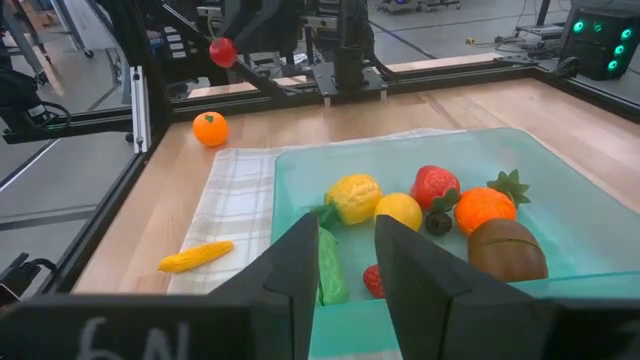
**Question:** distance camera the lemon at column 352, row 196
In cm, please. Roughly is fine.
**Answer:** 31 cm.

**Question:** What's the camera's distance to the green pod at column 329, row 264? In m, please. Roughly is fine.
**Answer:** 0.26 m.

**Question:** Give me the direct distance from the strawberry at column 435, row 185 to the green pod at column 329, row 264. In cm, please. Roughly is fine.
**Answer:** 12 cm.

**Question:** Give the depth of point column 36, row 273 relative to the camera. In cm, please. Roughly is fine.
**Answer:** 29 cm.

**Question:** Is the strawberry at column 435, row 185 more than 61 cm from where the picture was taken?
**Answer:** No.

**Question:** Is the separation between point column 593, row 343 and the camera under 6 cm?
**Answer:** Yes.

